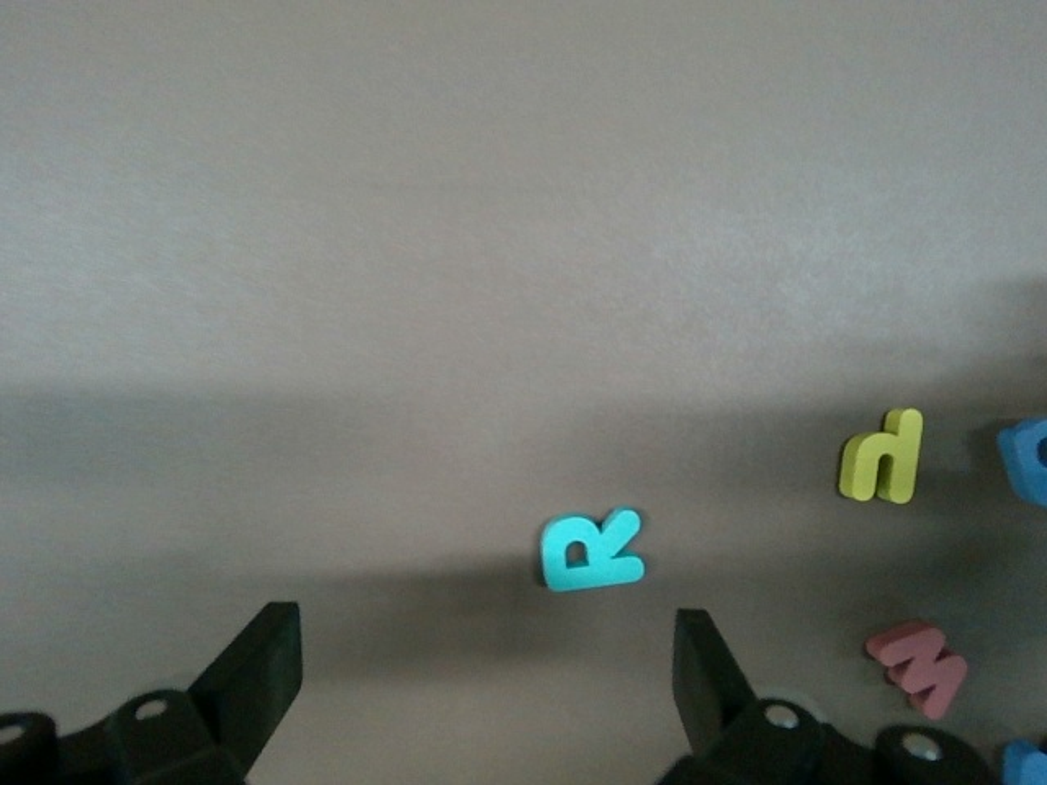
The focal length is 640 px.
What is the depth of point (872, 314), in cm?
22.4
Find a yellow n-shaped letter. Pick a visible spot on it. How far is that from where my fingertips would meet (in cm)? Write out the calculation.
Where the fingertips would meet: at (488, 639), depth ~ 16.4 cm
Yellow n-shaped letter: at (877, 465), depth ~ 21.9 cm
Forward = object depth - fingertip depth = 21.9 - 16.4 = 5.5 cm
Right of the fingertips ~ 13.2 cm
Down from the fingertips ~ -3.9 cm
Distance = sqrt(forward**2 + right**2 + down**2) = sqrt(5.5**2 + 13.2**2 + (-3.9)**2) = 14.8 cm
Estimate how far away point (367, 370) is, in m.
0.211
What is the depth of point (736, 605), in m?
0.228
